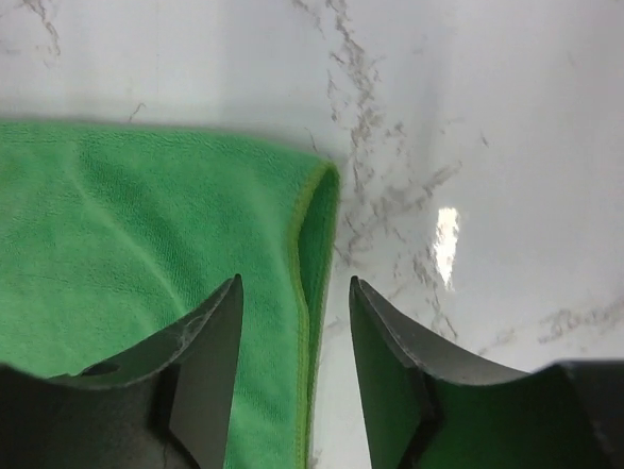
<question>Camera-to-point (x=60, y=6) range? Reply in plain English.</question>
<answer>Relative to the camera, point (x=60, y=6) sits at a depth of 0.198 m.</answer>
<question>Point (x=599, y=228) closer than 0.1 m to the lens? Reply YES or NO.</question>
<answer>NO</answer>
<question>How far is point (x=434, y=328) from where the picture was taken? Reply in plain English.</question>
<answer>Point (x=434, y=328) sits 0.195 m from the camera.</answer>
<question>From the viewpoint of this shot, is point (x=418, y=87) under 0.3 m away? Reply YES or NO.</question>
<answer>YES</answer>
<question>Taking 0.35 m as the threshold, is point (x=440, y=10) beyond it from the camera? Reply YES or NO.</question>
<answer>NO</answer>
<question>How far does point (x=142, y=53) lie from the point of view of this shot? Reply in plain English.</question>
<answer>Seen from the camera, point (x=142, y=53) lies at a depth of 0.195 m.</answer>
